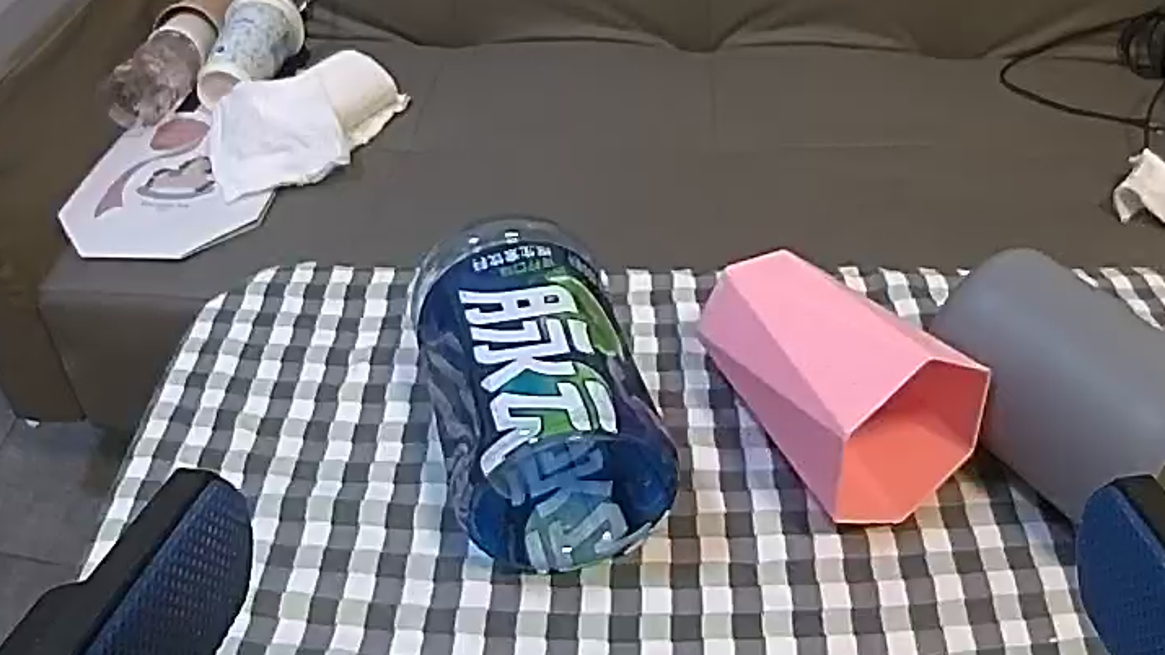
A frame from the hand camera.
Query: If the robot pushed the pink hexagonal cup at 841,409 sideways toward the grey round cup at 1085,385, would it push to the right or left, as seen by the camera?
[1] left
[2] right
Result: 2
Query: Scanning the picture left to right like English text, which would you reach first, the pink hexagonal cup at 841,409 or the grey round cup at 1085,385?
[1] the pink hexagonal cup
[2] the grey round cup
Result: 1
